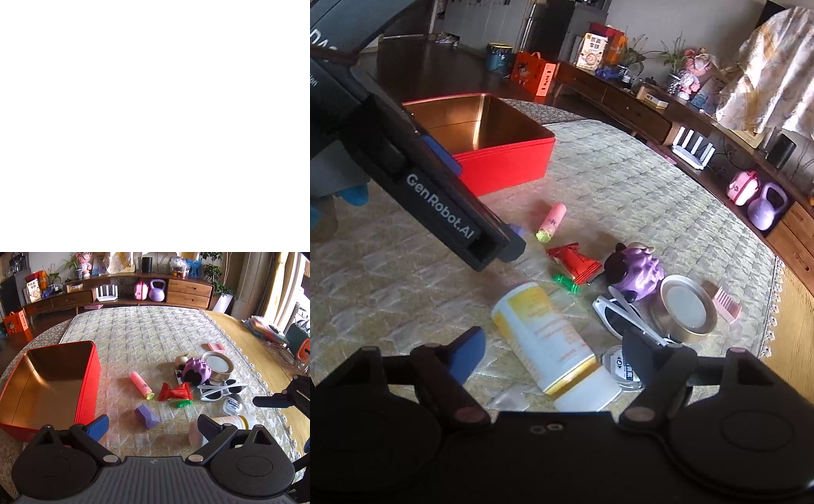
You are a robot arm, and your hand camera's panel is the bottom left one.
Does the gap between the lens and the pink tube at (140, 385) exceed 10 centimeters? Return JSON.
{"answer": true}
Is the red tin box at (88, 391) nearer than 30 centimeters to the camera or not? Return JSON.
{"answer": true}
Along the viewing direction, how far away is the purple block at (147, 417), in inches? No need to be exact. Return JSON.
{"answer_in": 8}
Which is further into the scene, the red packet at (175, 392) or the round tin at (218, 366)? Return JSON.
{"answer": "round tin"}
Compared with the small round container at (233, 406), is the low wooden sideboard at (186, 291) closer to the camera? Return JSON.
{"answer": false}
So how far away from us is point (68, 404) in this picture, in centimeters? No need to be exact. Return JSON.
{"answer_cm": 23}
